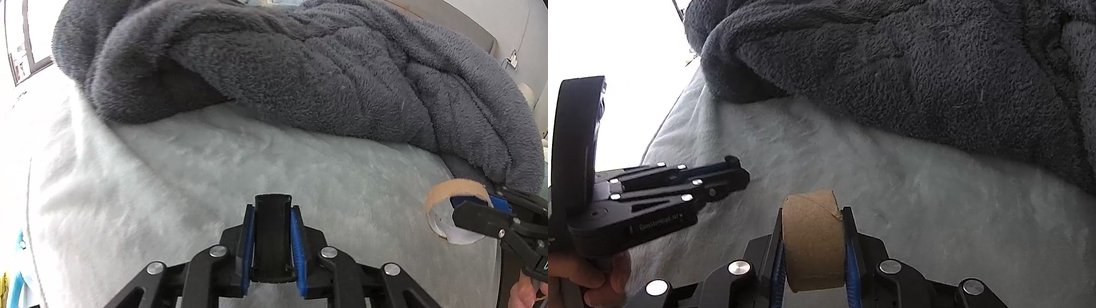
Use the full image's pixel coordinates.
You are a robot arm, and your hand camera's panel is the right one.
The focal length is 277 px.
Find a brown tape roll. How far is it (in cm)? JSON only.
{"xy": [813, 239], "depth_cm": 9.7}
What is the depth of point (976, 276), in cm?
13.5
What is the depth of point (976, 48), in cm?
18.8
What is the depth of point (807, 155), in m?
0.260
